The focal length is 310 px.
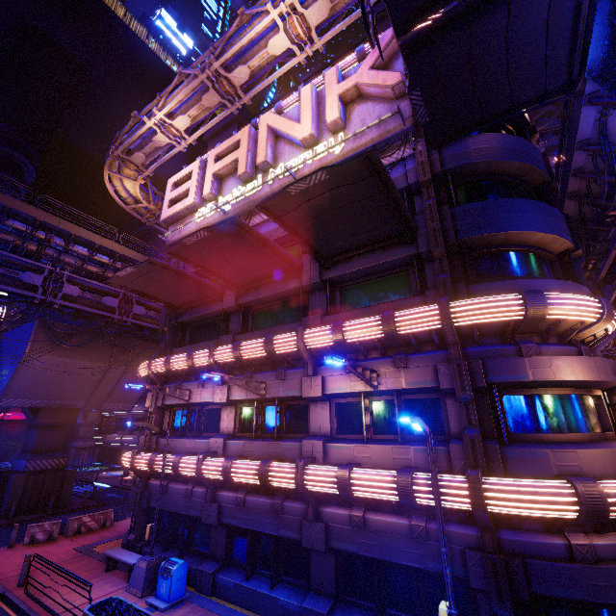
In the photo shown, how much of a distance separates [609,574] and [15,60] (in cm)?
8508

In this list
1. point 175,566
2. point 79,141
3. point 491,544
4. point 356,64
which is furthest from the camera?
point 79,141

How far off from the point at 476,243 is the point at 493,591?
9453 mm

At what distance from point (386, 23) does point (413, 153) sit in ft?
41.8

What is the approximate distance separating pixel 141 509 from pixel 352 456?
1181 cm

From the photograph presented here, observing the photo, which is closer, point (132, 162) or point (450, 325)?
point (450, 325)

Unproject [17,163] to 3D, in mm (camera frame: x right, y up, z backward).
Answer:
(-45873, 22898, -48688)

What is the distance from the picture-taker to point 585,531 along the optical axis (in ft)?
24.3

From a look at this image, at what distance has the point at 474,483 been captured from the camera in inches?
297

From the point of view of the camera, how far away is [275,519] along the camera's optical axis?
11.0 metres

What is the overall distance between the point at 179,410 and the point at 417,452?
12.8 metres

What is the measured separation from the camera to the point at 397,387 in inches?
395

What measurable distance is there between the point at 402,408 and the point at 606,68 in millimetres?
10562

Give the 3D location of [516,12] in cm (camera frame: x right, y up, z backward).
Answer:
(525, 746, -777)

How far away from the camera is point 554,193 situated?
12188mm

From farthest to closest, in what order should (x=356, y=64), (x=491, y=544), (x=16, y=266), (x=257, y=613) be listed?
(x=16, y=266)
(x=356, y=64)
(x=257, y=613)
(x=491, y=544)

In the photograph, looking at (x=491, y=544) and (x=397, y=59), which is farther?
(x=397, y=59)

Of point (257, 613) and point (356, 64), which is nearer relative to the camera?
point (257, 613)

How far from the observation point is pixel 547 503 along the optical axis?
272 inches

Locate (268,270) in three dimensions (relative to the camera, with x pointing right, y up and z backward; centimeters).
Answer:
(-183, 170, -1409)

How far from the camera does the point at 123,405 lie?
97.1 feet

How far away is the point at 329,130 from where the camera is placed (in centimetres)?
1352

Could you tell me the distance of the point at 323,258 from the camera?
13.0 metres
